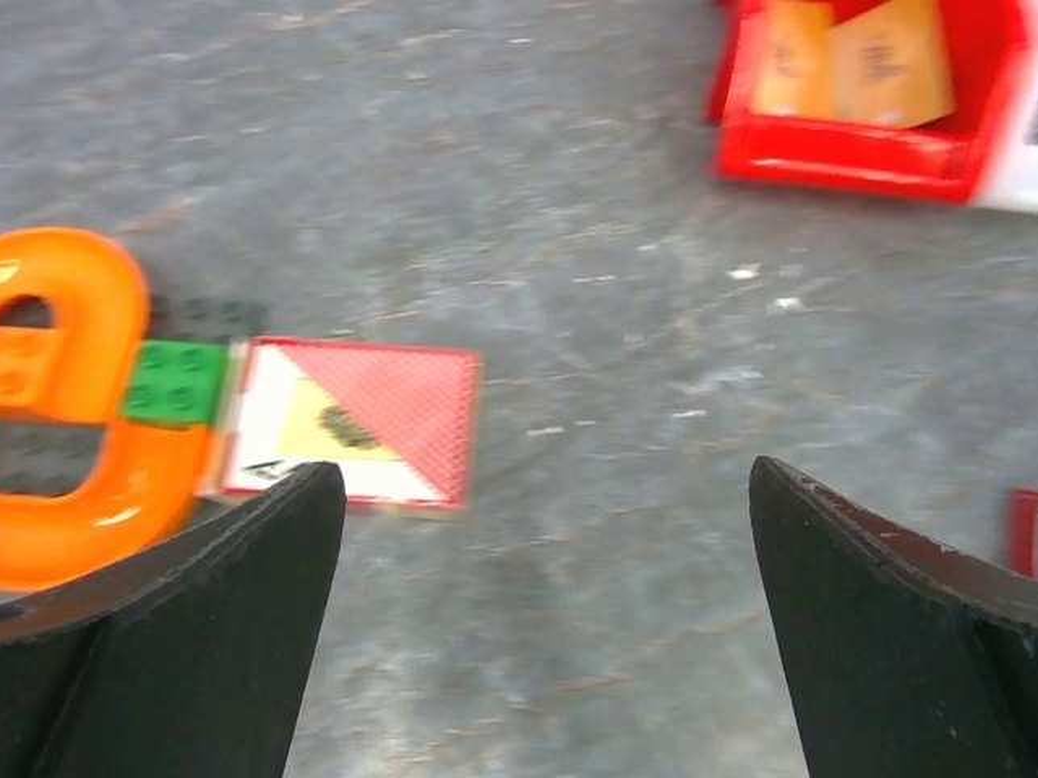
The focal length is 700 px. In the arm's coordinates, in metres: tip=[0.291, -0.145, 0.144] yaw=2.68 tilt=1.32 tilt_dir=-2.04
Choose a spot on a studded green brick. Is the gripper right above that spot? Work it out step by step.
Studded green brick: at (177, 371)
Where the gripper would land: (534, 584)
Offset right in the image ≈ -0.137 m
Offset up in the image ≈ 0.073 m
Image right, in the arm's axes = (cos(yaw), sin(yaw)) = (cos(2.68), sin(2.68)) = (-0.895, 0.445)
Image up, in the arm's axes = (-sin(yaw), cos(yaw)) = (-0.445, -0.895)
Move = offset right × image right + offset up × image up = -0.137 × (-0.895, 0.445) + 0.073 × (-0.445, -0.895) = (0.090, -0.126) m
Goal = tip + move = (0.291, -0.145) + (0.090, -0.126) = (0.381, -0.271) m
Distance to move = √(0.090² + (-0.126)²) = 0.155 m
Lined up (within 0.02 m)? 0.155 ≥ 0.02, so no
